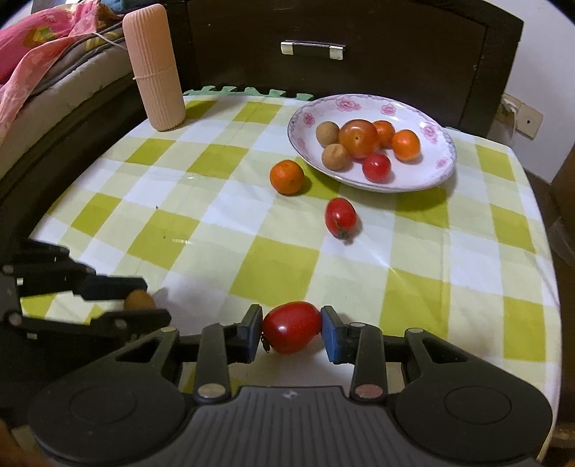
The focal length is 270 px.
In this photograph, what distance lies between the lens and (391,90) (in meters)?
0.310

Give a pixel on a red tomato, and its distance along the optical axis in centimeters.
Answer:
(292,327), 12.9 centimeters

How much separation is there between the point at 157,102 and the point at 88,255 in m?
0.219

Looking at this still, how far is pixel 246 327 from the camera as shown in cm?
10.7

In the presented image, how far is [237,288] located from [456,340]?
17.2 cm

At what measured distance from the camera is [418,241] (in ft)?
0.701

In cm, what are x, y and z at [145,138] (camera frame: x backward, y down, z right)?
(-32.6, -16.2, -21.0)

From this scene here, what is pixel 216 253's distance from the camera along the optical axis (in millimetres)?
218

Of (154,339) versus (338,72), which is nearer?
(154,339)

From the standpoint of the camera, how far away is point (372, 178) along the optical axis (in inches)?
9.31

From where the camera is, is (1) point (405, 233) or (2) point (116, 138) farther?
(2) point (116, 138)

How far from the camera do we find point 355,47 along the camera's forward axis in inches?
11.00

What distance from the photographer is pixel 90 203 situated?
10.10 inches

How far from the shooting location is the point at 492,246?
0.666ft

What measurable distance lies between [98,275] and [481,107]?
462 millimetres

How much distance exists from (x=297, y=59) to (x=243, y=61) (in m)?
0.094

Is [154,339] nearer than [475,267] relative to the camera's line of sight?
Yes

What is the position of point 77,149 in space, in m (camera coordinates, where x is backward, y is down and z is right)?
(-0.289, -0.152, -0.319)
